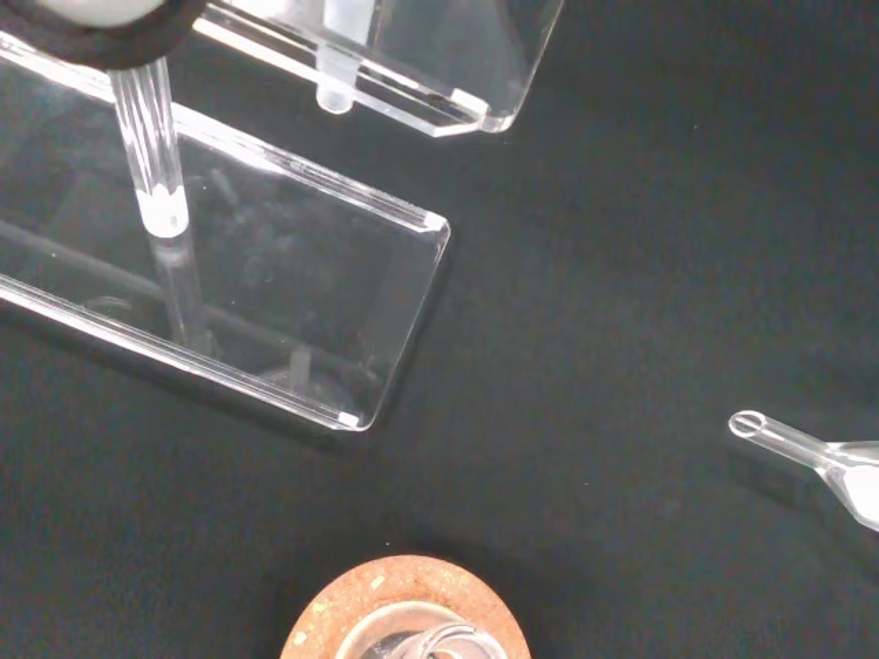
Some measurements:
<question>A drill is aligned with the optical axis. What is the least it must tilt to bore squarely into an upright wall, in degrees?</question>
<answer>65°</answer>
